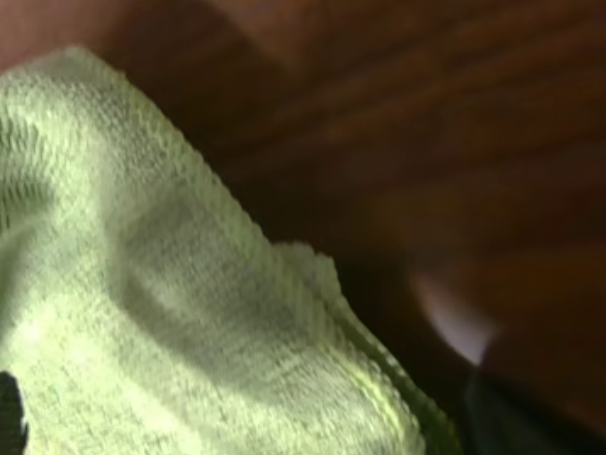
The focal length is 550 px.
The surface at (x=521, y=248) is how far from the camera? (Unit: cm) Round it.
approx. 9 cm

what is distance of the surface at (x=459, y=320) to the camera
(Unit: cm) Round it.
approx. 10 cm

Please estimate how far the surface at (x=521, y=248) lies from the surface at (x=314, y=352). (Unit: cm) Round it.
approx. 4 cm

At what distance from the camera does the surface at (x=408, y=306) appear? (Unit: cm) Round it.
approx. 10 cm

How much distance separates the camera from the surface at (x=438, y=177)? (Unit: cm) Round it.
approx. 10 cm

